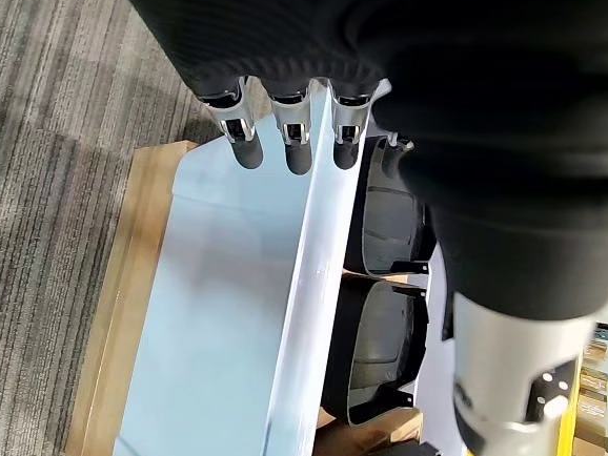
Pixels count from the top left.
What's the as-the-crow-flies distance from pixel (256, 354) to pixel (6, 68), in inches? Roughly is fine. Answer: 20 in
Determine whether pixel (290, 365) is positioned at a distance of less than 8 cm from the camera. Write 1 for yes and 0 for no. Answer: 0
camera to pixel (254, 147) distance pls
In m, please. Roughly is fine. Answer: 0.17 m
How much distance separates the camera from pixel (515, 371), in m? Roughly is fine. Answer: 0.07 m
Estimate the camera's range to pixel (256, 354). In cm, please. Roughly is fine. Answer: 24 cm
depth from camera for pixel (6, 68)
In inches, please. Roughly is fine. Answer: 18 in
